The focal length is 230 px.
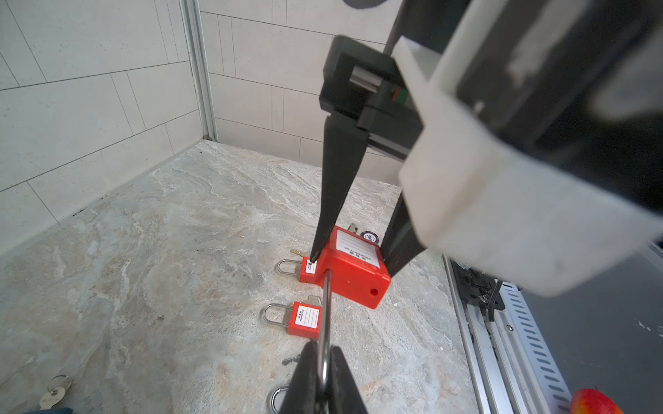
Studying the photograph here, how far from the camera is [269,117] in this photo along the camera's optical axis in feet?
2.41

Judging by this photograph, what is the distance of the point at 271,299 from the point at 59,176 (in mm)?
460

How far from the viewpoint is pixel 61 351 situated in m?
0.28

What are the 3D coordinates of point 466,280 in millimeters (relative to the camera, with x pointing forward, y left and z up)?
(432, -275, -107)

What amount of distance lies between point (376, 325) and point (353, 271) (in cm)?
27.8

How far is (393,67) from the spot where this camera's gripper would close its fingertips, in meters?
0.11

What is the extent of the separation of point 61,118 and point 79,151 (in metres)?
0.06

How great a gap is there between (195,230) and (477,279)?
54.4 centimetres

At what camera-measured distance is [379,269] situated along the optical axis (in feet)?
0.40

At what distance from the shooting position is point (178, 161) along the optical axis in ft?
2.08

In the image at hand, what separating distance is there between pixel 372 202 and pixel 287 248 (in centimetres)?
27.1

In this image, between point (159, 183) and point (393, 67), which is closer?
point (393, 67)

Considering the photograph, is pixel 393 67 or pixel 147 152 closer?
pixel 393 67

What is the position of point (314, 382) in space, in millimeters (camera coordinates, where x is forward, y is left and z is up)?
(69, 2, -45)

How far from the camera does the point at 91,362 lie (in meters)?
0.28

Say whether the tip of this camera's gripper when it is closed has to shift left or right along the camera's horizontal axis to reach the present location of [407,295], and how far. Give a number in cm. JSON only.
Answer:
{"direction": "right", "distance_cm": 15.5}

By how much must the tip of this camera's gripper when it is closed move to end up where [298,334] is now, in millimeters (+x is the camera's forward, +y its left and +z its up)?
(233, 29, -101)

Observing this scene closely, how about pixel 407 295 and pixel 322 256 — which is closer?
pixel 322 256

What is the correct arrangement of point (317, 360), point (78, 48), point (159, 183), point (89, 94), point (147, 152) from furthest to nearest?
1. point (147, 152)
2. point (159, 183)
3. point (89, 94)
4. point (78, 48)
5. point (317, 360)

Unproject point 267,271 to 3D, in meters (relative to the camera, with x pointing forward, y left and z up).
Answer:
(0.404, 0.091, -0.084)

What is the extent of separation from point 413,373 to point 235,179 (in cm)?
53.6

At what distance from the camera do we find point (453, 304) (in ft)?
1.32

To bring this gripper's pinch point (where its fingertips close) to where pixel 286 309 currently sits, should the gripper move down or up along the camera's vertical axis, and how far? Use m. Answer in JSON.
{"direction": "down", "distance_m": 0.078}

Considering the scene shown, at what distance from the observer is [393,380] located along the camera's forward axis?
30.3 cm

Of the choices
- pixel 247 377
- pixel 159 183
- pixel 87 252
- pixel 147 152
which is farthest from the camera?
pixel 147 152

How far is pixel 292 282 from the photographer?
39.4cm

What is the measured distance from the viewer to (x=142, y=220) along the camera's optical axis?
456 millimetres
